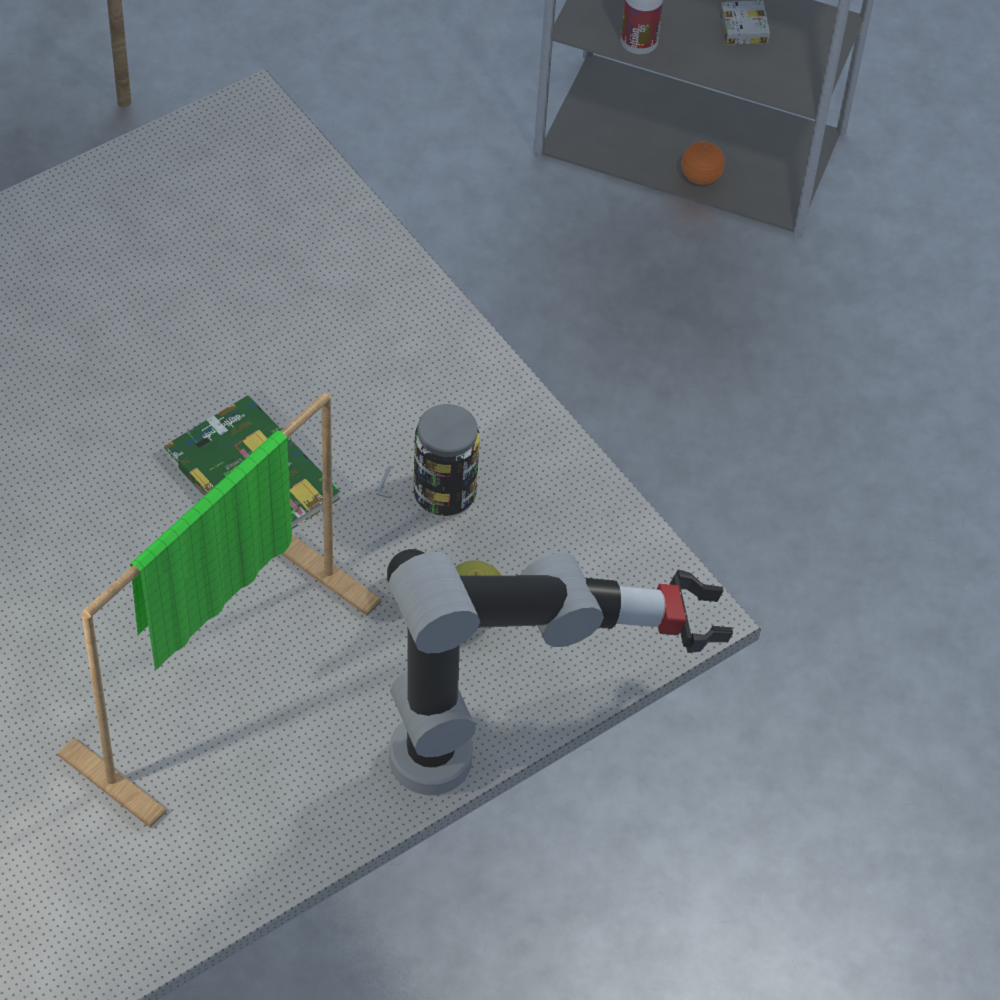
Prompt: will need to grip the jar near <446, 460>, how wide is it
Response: 0.3 ft

